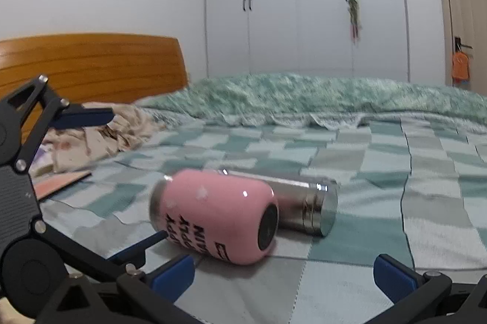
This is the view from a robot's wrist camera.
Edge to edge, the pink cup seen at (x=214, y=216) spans 7.7 centimeters.
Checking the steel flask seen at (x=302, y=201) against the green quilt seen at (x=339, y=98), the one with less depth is the steel flask.
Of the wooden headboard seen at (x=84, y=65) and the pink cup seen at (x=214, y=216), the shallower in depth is the pink cup.
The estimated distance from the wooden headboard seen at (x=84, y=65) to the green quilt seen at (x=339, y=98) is 130.4 centimeters.
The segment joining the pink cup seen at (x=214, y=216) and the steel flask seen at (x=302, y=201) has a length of 9.4 centimeters.
